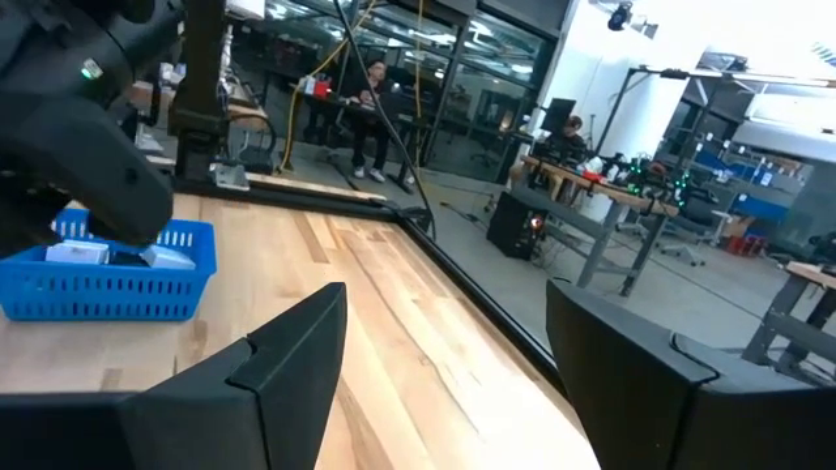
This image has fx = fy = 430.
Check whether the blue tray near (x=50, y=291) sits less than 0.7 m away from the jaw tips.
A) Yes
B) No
A
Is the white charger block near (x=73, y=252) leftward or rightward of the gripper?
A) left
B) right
A
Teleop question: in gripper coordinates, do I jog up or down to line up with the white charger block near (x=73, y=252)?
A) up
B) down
B
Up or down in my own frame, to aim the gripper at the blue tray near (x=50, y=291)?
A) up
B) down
B
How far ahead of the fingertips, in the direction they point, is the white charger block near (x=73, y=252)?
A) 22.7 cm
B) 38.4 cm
A
